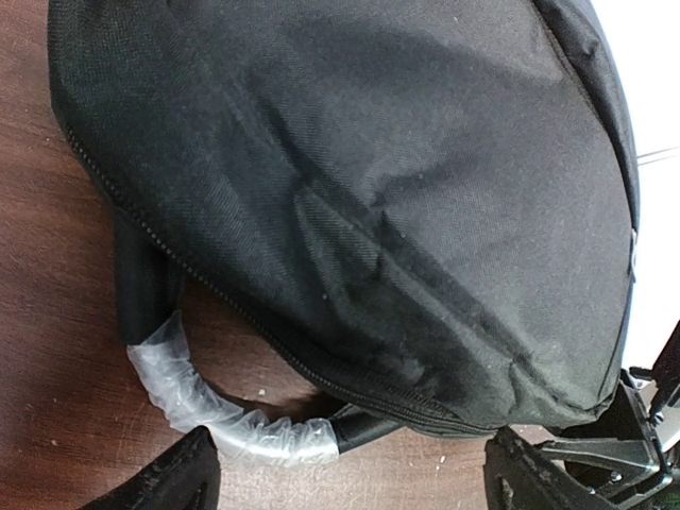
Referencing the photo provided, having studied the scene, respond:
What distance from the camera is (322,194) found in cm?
9.0

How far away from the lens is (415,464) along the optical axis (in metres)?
0.196

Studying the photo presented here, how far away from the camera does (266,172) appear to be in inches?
3.19

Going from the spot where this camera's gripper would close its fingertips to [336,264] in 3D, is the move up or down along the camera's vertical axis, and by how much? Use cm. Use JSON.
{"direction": "up", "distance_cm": 5.3}

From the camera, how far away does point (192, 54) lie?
0.208ft

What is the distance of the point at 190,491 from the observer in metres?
0.077

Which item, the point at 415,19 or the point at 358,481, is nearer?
the point at 415,19

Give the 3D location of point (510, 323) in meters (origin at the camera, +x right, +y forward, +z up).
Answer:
(0.052, 0.106, -0.018)

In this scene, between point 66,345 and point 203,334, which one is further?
point 203,334

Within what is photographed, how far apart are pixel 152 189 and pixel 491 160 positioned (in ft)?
0.314

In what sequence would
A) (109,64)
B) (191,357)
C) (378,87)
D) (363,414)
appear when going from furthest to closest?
(363,414), (191,357), (378,87), (109,64)

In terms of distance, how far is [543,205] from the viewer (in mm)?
112

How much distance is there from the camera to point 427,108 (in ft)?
0.316

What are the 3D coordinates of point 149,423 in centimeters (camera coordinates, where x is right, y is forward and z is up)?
(-7.7, 11.5, -6.1)

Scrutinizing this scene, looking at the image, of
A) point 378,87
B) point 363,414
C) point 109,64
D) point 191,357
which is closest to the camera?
point 109,64

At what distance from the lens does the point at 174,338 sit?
112mm

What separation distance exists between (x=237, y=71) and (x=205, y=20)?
1.5 centimetres

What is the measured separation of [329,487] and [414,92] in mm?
177

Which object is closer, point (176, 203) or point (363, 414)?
point (176, 203)

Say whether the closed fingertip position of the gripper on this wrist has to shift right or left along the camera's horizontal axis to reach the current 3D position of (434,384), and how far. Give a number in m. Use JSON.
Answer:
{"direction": "right", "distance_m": 0.027}

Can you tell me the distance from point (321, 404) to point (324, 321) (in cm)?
8.0

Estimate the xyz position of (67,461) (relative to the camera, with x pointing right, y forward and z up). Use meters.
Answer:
(-0.105, 0.091, -0.073)

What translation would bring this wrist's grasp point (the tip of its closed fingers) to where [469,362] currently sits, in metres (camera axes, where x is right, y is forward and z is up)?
(0.036, 0.012, 0.023)

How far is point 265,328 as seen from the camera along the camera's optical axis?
92 millimetres

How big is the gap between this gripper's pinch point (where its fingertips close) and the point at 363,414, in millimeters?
66

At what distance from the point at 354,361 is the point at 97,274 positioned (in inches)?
3.92

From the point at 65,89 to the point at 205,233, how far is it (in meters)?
0.042
